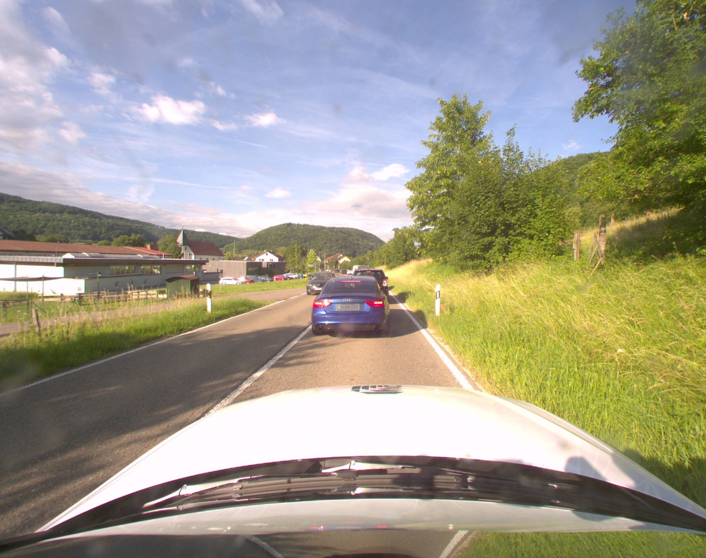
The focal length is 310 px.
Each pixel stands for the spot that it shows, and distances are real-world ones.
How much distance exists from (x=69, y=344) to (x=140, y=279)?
190ft

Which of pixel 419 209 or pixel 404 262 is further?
pixel 404 262

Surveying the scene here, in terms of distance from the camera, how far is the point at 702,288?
14.9 ft

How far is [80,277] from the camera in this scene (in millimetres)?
45981

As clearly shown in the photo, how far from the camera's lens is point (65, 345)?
600 centimetres

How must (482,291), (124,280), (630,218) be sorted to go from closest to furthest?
1. (482,291)
2. (630,218)
3. (124,280)

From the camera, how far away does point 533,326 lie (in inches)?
229

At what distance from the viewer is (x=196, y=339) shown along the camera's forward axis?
713 centimetres

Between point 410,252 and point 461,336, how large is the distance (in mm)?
51617

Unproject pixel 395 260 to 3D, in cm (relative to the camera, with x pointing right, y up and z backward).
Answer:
(814, 350, -5708)

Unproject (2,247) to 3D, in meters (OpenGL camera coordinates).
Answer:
(-57.44, 5.28, -54.69)

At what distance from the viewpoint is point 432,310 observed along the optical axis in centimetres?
1068

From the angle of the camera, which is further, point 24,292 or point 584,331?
point 24,292

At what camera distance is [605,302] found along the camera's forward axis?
515 centimetres

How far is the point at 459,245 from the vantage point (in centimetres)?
1711

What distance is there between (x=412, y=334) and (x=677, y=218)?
6649mm

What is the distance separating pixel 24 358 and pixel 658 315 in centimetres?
1006

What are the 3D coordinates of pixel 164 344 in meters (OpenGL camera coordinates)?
(-3.93, -1.34, -6.86)

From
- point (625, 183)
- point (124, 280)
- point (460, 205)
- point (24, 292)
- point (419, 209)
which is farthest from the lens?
point (124, 280)

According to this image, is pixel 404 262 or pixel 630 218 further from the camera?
pixel 404 262

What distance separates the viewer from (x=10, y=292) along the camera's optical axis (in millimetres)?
38363

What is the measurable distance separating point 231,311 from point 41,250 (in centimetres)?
7059

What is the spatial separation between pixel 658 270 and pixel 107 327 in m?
13.0
